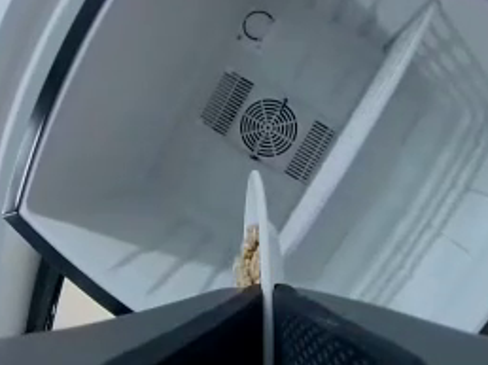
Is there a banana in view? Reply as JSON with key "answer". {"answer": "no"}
Any idea how wide the round vent at (269,125) is? Answer in inches. Round it. Number only. 3
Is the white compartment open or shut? open
how far away is the round vent at (269,125) from the camera in this shot
Answer in inches. Round it. Number only. 16
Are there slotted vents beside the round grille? Yes, on both sides
